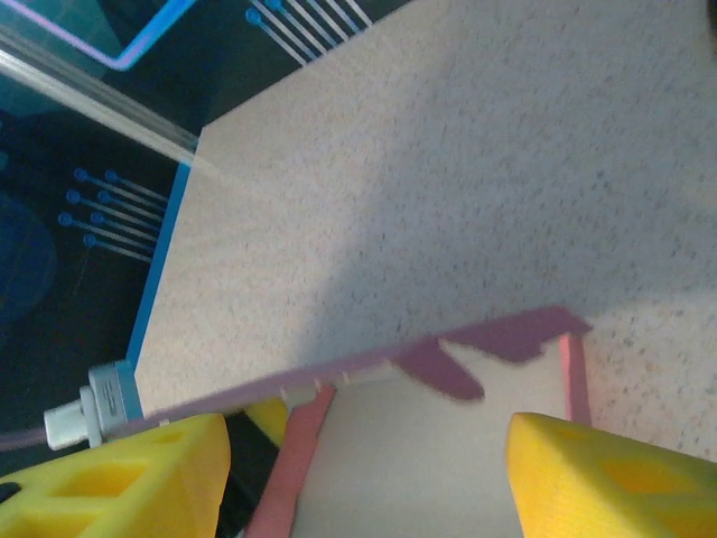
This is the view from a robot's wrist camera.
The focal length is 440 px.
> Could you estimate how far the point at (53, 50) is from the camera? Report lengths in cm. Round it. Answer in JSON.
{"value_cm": 60}
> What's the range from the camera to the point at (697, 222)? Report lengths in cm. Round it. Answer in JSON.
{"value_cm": 23}
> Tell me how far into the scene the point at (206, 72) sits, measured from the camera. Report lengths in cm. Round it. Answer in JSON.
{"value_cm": 61}
